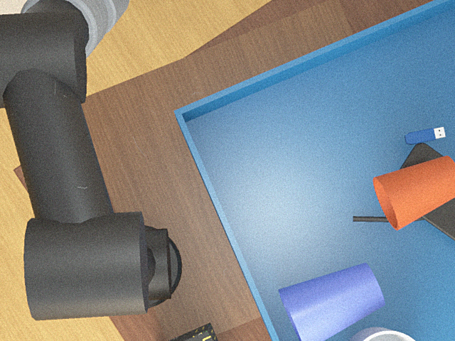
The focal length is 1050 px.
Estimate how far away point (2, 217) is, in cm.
203.8
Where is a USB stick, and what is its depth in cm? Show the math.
Location: (424, 136)
Endpoints: (405, 139), (444, 131)
Size in pixels = sqrt((444 - 405)**2 + (139 - 131)**2) = 40 px
Actual size ~ 4.6 cm
Distance from the camera = focal length * actual size / size in pixels = 1050 * 4.6 / 40 = 120.8 cm
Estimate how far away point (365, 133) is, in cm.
127.3
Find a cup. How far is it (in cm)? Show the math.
Location: (415, 190)
Endpoints: (411, 166), (425, 213)
Size in pixels = sqrt((425 - 411)**2 + (213 - 166)**2) = 49 px
Actual size ~ 5.5 cm
Distance from the camera = focal length * actual size / size in pixels = 1050 * 5.5 / 49 = 117.9 cm
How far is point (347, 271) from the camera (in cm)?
120.5
